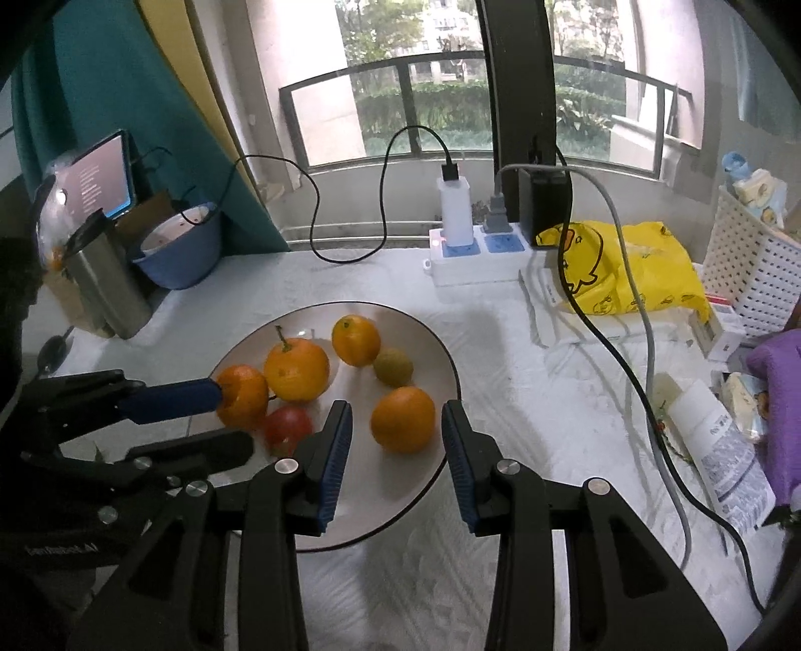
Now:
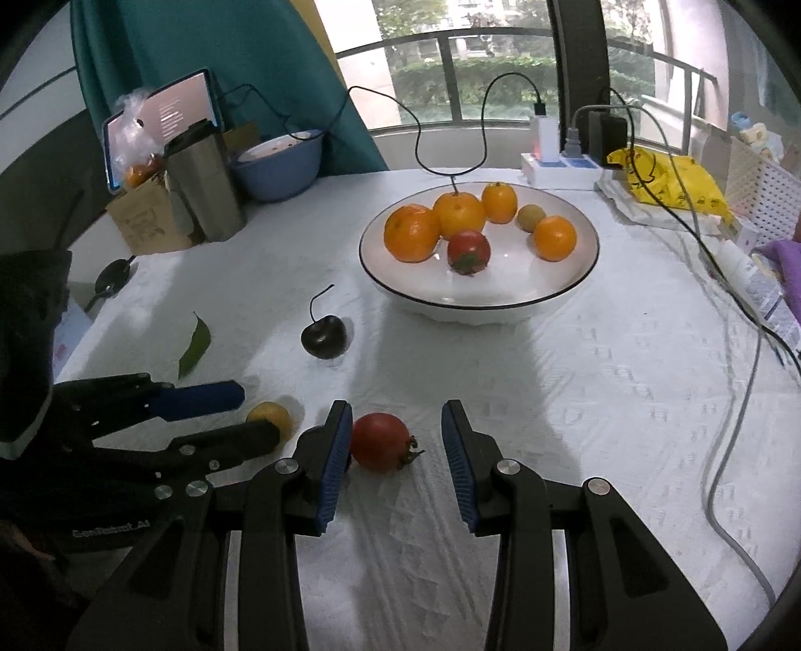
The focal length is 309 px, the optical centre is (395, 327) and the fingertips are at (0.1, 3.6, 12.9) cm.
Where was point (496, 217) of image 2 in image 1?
[352, 360]
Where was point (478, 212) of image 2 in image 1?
[315, 370]
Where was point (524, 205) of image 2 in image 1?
[385, 350]
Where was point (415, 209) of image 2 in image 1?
[241, 374]
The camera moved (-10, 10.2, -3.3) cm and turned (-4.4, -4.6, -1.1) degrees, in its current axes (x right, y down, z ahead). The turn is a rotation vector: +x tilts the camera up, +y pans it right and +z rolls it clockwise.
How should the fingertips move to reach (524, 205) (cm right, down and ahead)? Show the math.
In image 1: (385, 350)
Lens distortion: too large to triangulate
Depth by eye ≈ 24.1 cm
Right of the camera ≈ 11.4 cm
Down from the camera ≈ -10.8 cm
Offset = (right, down, depth) - fingertips = (11.4, -10.8, 24.1) - (0.1, 3.6, 12.9) = (11.3, -14.4, 11.2) cm
Between the fingers? no
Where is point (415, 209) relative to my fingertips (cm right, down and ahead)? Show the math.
In image 1: (241, 374)
Lens distortion: too large to triangulate
Depth by eye ≈ 21.4 cm
Right of the camera ≈ 1.4 cm
Down from the camera ≈ -8.6 cm
Offset = (right, down, depth) - fingertips = (1.4, -8.6, 21.4) - (0.1, 3.6, 12.9) = (1.3, -12.2, 8.5) cm
Between the fingers? no
